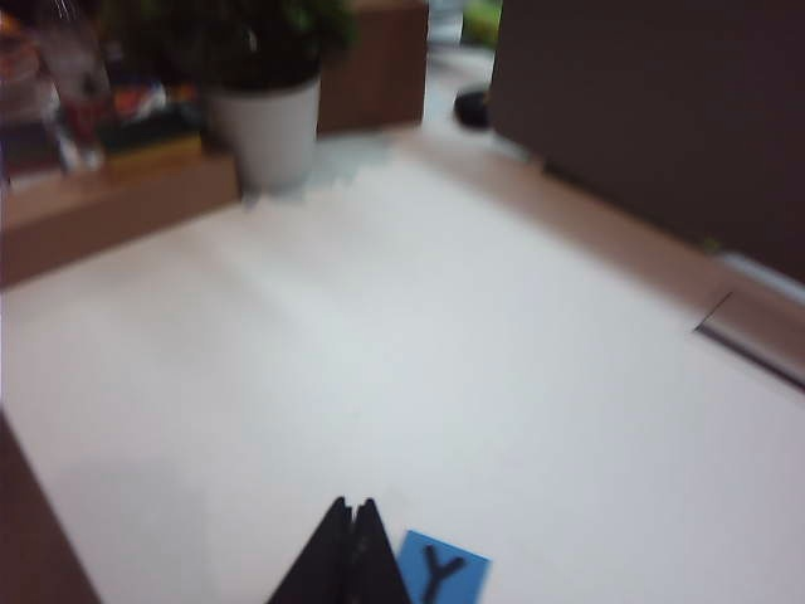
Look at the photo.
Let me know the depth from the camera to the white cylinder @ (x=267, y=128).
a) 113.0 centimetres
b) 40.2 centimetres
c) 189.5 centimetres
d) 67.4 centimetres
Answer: d
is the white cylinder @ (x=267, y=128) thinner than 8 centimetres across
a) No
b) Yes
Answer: a
